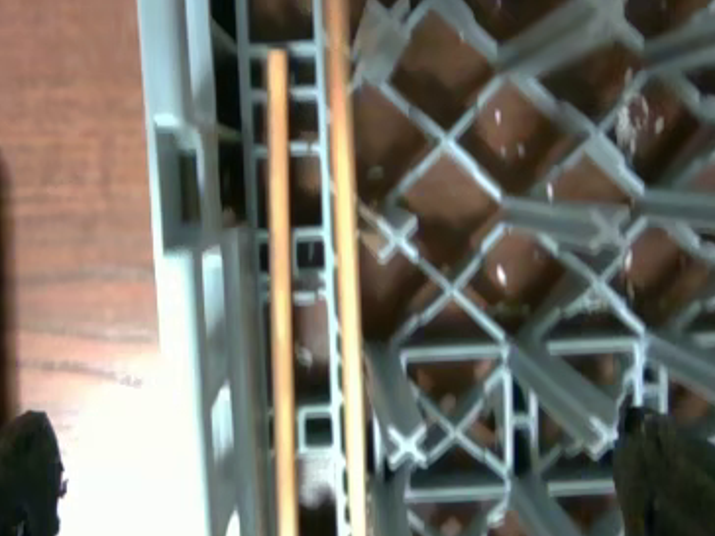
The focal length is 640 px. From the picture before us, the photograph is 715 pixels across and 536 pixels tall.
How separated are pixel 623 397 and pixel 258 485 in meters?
0.140

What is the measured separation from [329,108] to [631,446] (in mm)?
151

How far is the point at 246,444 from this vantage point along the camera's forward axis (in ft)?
0.678

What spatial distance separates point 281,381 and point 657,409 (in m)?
0.142

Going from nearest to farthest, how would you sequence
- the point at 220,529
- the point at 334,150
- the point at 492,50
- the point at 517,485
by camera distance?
the point at 220,529, the point at 334,150, the point at 492,50, the point at 517,485

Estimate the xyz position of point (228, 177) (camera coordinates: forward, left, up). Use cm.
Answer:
(21.2, 4.4, 3.1)

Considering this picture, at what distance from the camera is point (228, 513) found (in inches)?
7.43

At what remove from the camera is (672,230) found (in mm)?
246

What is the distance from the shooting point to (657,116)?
0.794 feet

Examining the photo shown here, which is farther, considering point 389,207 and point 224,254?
point 389,207

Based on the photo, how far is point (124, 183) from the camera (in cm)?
24.4

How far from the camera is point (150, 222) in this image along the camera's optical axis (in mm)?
247

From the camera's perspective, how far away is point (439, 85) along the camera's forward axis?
236mm

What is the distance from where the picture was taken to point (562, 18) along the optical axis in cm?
19.3

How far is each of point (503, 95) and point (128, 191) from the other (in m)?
0.148

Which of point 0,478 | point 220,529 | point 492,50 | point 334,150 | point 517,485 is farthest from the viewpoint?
point 517,485

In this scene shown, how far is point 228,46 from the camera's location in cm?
21.3

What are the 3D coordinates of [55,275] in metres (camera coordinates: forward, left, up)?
(0.247, 0.120, -0.003)

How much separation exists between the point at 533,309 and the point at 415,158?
74 mm

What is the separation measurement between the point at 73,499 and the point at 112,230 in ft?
0.370

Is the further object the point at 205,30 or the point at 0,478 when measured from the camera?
the point at 205,30

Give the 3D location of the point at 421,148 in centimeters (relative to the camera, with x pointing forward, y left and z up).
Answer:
(23.9, -2.4, 4.5)

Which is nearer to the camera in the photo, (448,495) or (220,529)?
(220,529)
